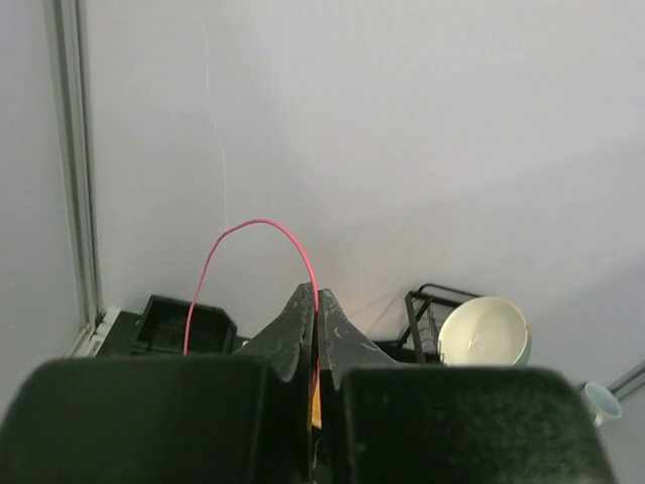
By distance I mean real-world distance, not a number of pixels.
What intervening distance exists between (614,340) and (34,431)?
106.3cm

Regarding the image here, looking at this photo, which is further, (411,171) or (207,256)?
(207,256)

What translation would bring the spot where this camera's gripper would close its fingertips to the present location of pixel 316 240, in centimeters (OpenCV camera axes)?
(-1.0, -2.8, 54.1)

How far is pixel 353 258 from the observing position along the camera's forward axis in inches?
28.20

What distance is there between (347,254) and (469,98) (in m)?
0.320

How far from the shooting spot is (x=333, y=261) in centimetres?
72.0

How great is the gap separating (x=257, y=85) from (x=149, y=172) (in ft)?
0.743

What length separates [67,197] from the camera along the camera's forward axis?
607mm

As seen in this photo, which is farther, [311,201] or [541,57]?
[311,201]

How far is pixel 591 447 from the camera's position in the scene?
0.100 ft

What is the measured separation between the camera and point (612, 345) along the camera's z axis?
857 millimetres

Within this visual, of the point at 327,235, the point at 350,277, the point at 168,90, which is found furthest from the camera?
the point at 350,277

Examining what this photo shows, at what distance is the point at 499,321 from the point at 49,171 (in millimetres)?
736

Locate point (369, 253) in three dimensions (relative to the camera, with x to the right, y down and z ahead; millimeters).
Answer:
(81, 14, 707)

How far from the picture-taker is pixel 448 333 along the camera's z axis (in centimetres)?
71.2

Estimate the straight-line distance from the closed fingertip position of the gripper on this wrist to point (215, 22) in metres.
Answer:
0.467

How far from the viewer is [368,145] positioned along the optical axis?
1.905 feet

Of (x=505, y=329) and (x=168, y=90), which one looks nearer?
(x=168, y=90)

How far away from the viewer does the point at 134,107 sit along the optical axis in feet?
1.802

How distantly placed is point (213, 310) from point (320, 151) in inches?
15.84

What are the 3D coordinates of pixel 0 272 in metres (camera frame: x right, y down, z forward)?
(-0.415, 0.035, 0.498)

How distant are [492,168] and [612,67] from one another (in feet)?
0.624

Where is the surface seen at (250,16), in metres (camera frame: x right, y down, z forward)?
(-0.091, -0.282, 0.480)

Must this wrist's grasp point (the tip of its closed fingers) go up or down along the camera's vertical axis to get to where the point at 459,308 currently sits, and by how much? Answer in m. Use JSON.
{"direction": "down", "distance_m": 0.095}

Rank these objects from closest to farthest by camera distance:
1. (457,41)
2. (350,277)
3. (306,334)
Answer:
(306,334) → (457,41) → (350,277)

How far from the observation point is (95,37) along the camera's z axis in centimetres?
49.6

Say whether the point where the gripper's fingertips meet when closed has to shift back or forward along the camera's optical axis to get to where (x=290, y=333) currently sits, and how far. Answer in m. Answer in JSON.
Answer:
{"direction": "back", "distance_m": 0.054}
